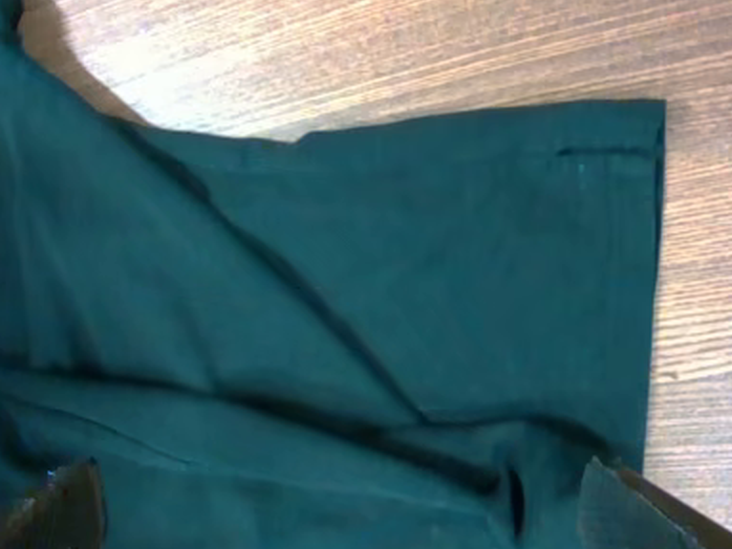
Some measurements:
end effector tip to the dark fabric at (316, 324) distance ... 0.234 m.
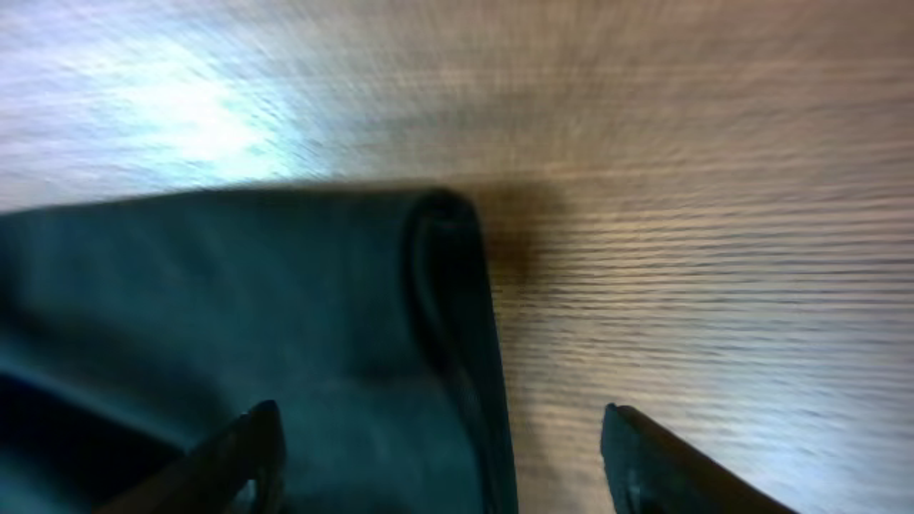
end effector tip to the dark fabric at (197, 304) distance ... 0.107 m.
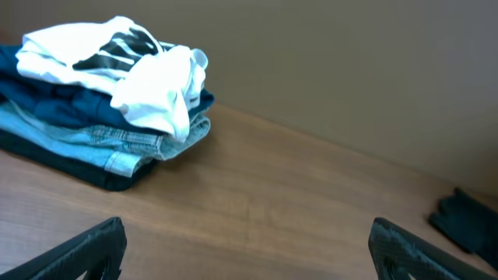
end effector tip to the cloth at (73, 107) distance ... 0.320 m.
